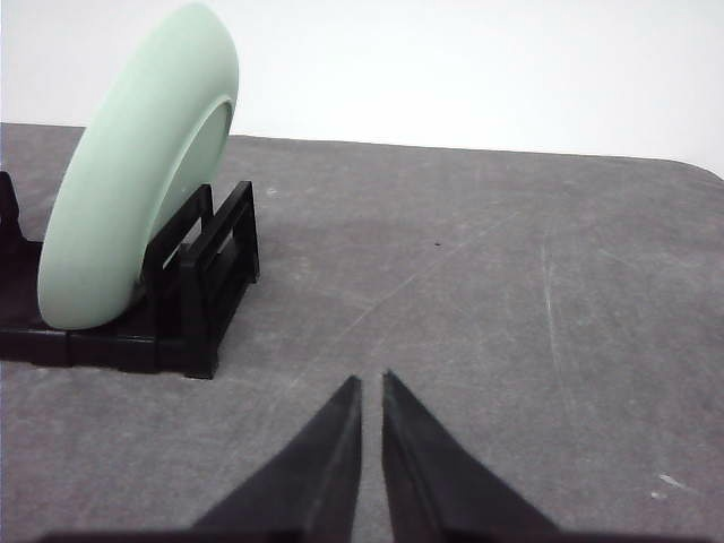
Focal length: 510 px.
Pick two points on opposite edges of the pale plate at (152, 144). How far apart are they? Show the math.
Real size ~ 17.5 cm
Opposite edges: (46, 320), (225, 29)
Apparent size = sqrt((225 - 46)**2 + (320 - 29)**2) = 342 px
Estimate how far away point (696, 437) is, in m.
0.28
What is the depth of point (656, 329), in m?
0.37
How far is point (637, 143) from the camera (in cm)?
70.0
